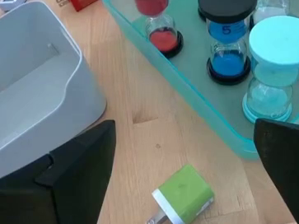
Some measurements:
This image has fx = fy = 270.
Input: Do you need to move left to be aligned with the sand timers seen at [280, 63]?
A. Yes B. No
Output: B
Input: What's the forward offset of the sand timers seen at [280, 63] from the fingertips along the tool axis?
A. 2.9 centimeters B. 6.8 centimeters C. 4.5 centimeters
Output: B
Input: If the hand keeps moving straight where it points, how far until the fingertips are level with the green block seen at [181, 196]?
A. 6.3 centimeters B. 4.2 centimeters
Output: A
